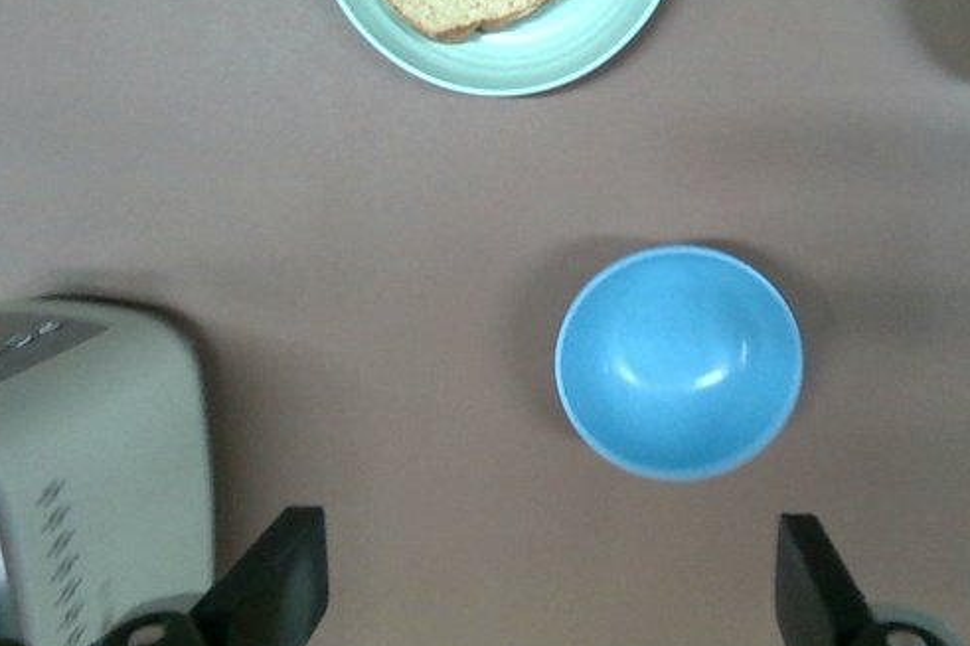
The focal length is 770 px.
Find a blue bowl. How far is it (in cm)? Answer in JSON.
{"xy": [680, 354], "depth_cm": 46.7}
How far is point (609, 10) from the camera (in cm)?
42.5
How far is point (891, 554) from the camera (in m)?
0.500
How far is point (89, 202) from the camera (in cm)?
46.9
